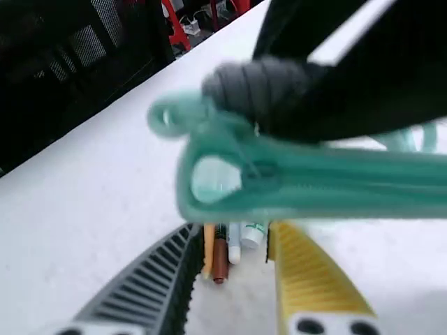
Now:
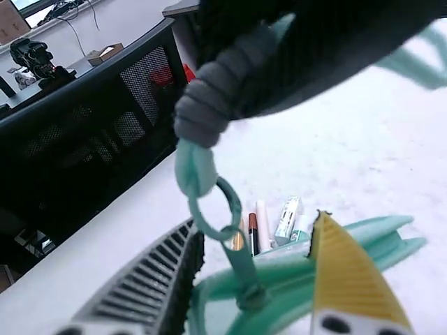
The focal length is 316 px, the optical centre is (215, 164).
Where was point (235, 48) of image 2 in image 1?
moved
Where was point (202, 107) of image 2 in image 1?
moved
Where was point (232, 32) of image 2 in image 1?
moved
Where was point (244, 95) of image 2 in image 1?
moved
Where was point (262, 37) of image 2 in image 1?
moved
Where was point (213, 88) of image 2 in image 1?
moved
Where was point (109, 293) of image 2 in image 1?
on the gripper
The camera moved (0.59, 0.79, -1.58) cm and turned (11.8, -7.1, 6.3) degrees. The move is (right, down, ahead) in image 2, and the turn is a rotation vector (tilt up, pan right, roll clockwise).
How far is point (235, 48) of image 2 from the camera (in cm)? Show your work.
In image 1: it moved, so can't triangulate
Depth ≈ 9.4 cm
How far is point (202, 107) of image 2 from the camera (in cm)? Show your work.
In image 1: it moved, so can't triangulate
Depth ≈ 9.7 cm
